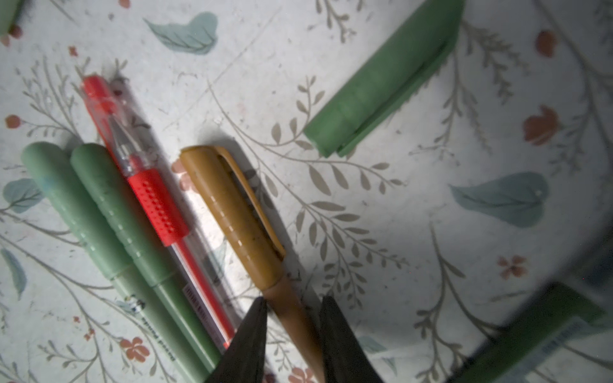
Question: How far is the capped mustard-brown pen located at (232,205) displaced vertically from the end effector's aim, in the end effector frame? [centimetres]
Answer: 4.6 centimeters up.

